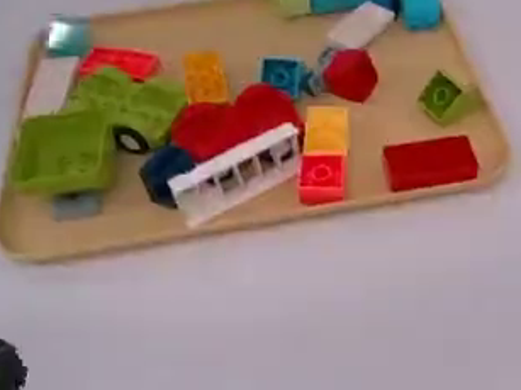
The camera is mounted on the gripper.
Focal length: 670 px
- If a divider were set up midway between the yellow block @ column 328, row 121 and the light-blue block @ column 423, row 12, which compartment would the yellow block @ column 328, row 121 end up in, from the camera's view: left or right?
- left
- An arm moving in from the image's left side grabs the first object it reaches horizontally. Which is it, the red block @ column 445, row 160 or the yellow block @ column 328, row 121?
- the yellow block
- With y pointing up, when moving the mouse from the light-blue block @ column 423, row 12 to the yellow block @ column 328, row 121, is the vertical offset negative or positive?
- negative
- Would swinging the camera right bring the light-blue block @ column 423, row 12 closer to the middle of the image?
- yes
